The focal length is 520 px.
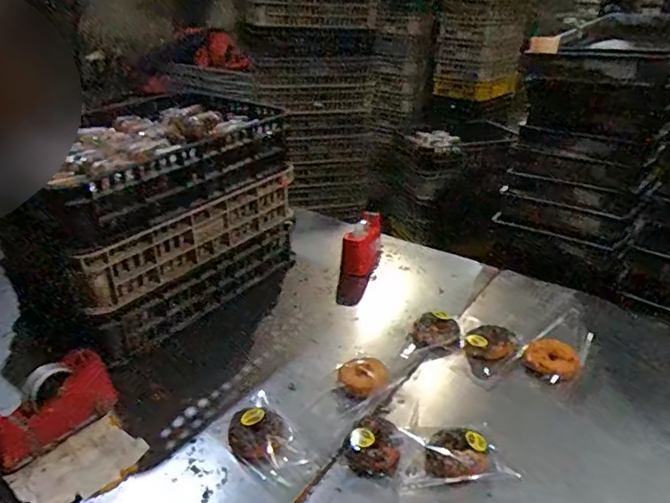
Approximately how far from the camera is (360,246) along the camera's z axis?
4.550 ft

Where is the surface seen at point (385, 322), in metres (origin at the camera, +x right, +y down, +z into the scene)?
(0.113, 0.159, 1.169)

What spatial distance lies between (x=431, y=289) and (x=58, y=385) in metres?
0.817

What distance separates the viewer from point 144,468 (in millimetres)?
848

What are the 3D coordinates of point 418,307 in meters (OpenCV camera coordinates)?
(0.194, 0.128, 1.197)

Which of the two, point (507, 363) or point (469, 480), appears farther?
point (507, 363)

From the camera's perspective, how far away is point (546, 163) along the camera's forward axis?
1.566 meters

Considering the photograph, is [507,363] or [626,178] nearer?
[507,363]

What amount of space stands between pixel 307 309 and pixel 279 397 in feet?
1.001

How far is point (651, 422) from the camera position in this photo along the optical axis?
93.5 cm

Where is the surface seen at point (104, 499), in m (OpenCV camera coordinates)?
(-0.355, 0.383, 0.800)

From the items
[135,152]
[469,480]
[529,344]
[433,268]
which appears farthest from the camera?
[433,268]

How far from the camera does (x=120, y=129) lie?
1260mm

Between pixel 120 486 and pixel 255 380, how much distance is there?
0.302 meters

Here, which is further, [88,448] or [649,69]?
[649,69]

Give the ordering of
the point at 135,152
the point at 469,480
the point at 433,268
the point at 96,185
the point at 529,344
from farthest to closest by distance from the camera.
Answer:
1. the point at 433,268
2. the point at 135,152
3. the point at 529,344
4. the point at 96,185
5. the point at 469,480

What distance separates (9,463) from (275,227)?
0.728m

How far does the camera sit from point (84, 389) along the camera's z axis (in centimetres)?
91.1

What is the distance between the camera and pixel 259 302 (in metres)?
1.351

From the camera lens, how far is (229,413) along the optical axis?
36.38 inches

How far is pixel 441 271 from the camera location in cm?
135.6

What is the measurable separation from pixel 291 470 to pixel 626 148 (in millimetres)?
1254

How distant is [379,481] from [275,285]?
661 mm
